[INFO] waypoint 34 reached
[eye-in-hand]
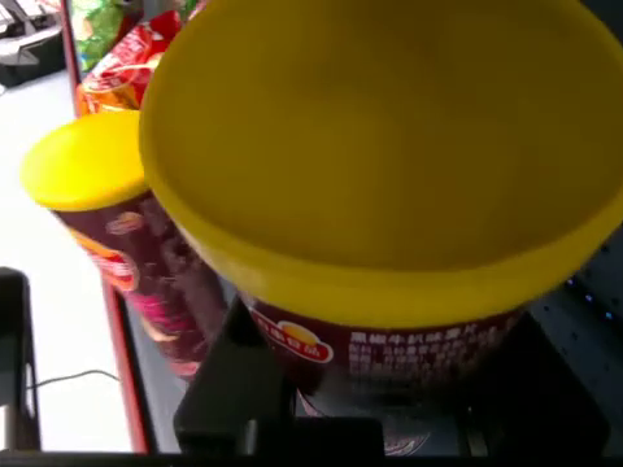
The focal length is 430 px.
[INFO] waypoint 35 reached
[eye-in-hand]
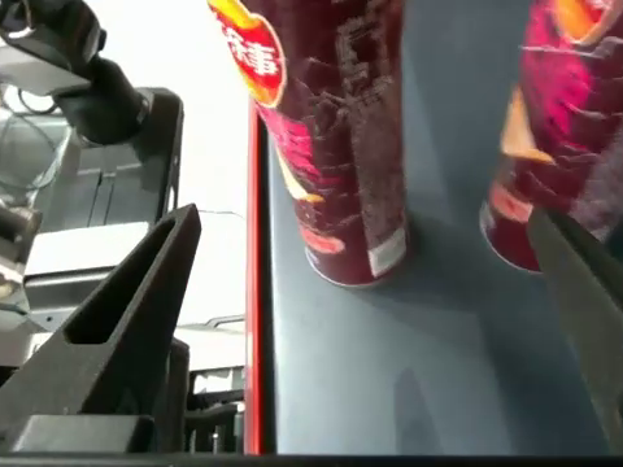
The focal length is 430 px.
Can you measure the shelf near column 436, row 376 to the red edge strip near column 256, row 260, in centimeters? 13.4 cm
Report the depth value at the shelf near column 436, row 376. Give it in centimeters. 23.1 cm
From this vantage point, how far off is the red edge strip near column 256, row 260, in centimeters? 28.5 cm
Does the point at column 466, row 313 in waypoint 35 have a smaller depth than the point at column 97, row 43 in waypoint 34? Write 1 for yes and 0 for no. 1
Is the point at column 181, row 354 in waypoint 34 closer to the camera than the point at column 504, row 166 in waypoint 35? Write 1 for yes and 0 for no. 0
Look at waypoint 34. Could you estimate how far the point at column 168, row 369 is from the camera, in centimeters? 35.4 cm
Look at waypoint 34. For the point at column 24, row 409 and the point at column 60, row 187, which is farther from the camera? the point at column 24, row 409
